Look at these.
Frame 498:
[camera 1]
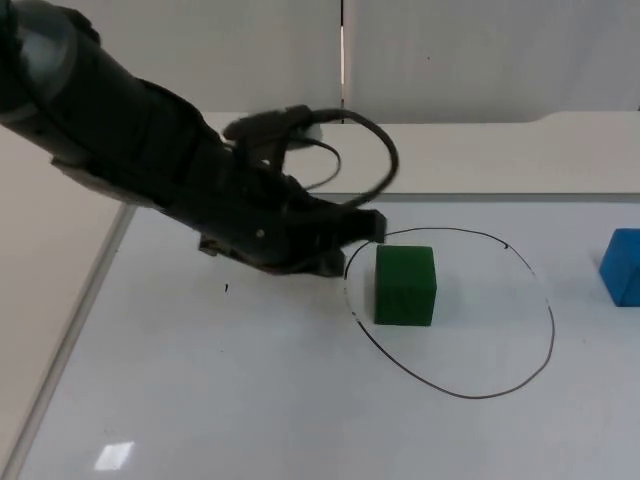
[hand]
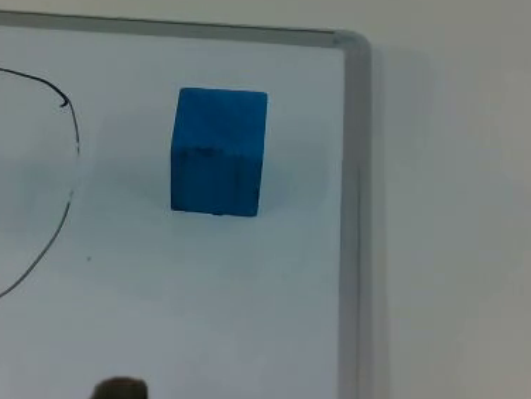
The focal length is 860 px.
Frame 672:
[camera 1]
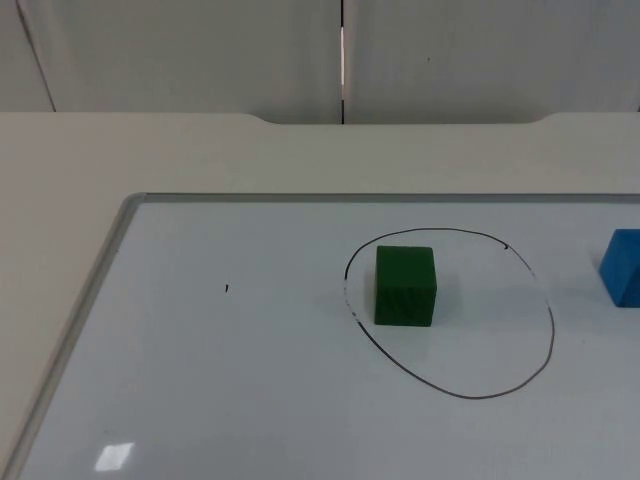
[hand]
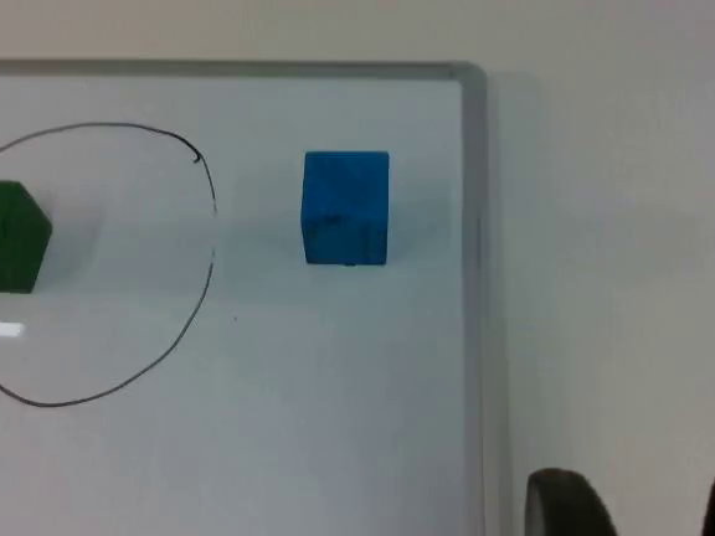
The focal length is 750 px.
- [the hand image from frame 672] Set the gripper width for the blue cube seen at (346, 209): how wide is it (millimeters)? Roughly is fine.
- 48mm
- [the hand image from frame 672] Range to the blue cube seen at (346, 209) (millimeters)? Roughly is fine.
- 417mm
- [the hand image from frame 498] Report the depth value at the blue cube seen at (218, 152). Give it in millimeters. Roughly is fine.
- 444mm
